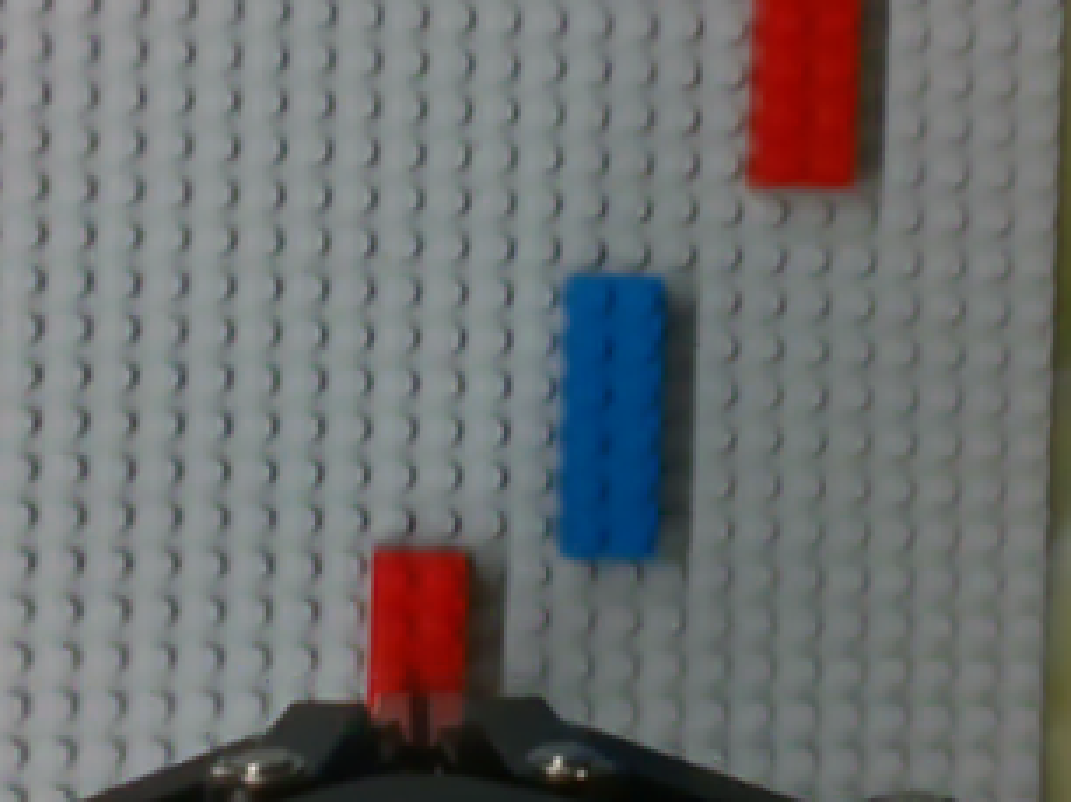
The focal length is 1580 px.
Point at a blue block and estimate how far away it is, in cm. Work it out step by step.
Position in the image: (617, 302)
Edges: (608, 559), (616, 279)
Size in pixels = sqrt((616 - 608)^2 + (559 - 279)^2) = 280 px
Real size ≈ 4.6 cm
Distance = focal length * real size / size in pixels = 1580 * 4.6 / 280 = 26.0 cm
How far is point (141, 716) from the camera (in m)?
0.265
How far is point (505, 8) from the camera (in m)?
0.269
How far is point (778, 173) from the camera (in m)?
0.264
